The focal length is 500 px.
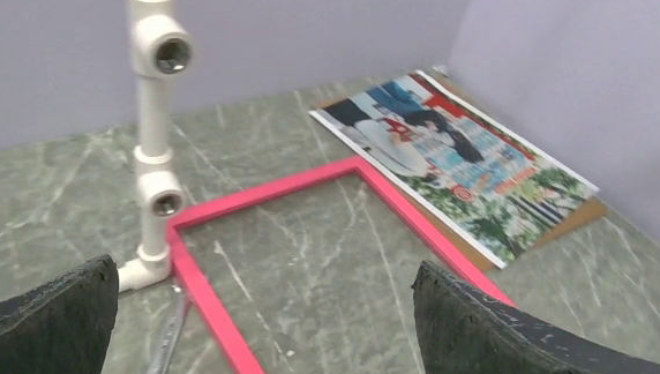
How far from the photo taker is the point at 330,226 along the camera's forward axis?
67.6 centimetres

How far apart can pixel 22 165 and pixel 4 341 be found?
2.213 ft

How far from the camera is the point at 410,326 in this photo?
0.585 meters

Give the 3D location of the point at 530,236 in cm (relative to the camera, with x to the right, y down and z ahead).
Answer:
(28.3, 7.1, 73.4)

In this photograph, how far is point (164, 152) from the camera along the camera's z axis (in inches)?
17.39

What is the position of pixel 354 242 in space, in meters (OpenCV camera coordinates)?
(0.031, 0.075, 0.663)

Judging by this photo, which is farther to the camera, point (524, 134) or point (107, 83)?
point (524, 134)

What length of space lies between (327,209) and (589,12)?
1.753 ft

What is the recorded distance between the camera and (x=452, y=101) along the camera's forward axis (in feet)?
3.198

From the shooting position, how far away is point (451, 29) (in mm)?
1048

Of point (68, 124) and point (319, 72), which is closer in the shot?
point (68, 124)

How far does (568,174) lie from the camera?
2.845 feet

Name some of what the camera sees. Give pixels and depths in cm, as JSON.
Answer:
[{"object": "open-ended wrench", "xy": [156, 373], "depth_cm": 47.6}, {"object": "white pipe structure", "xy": [150, 113], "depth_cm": 40.8}]

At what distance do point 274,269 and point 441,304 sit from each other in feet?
1.625

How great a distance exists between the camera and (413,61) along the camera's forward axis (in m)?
1.048

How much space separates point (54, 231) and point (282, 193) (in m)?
0.295

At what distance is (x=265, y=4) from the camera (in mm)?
765

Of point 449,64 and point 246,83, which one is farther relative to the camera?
point 449,64
